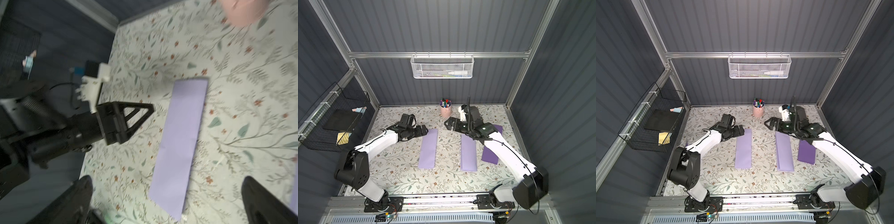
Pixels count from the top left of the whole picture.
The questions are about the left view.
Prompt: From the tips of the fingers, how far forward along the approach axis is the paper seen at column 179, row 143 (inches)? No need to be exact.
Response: 9 in

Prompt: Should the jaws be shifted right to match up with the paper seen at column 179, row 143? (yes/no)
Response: yes

